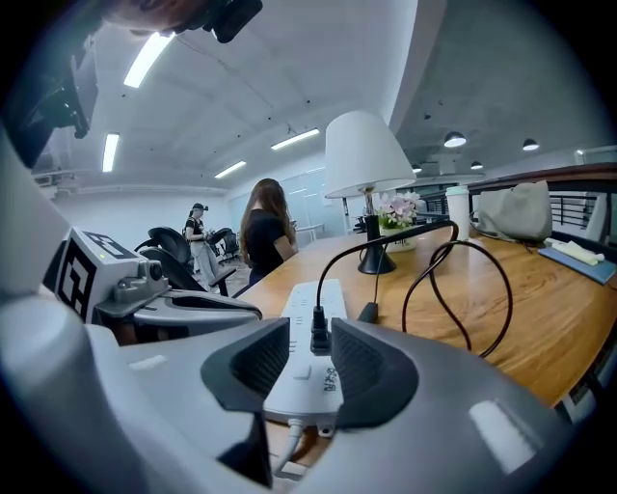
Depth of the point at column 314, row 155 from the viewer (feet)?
Roughly 13.0 feet

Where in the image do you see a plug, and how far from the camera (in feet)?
column 317, row 333, 0.4 feet

